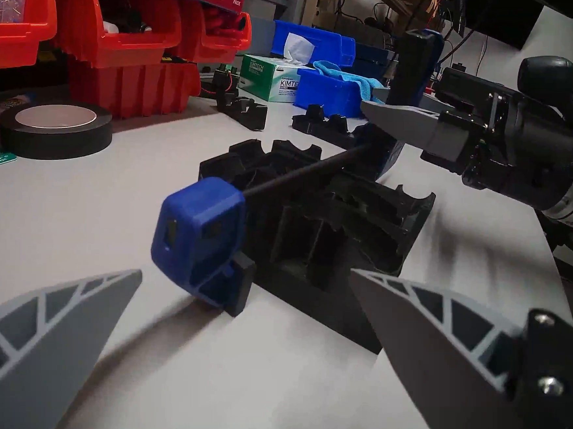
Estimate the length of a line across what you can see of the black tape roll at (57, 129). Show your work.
Real size ≈ 10.3 cm
Edge pixels: (0, 134), (111, 127)
Size in pixels = √((111 − 0)² + (134 − 127)²) = 111 px
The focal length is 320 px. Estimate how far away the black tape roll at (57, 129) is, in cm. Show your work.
Distance = focal length × real size / size in pixels = 320 × 10.3 / 111 = 29.7 cm
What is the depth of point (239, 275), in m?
0.157
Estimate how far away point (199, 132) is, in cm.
41.3
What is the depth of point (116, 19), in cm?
29.2
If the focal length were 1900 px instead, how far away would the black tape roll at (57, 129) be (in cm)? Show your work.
Distance = focal length × real size / size in pixels = 1900 × 10.3 / 111 = 176.3 cm
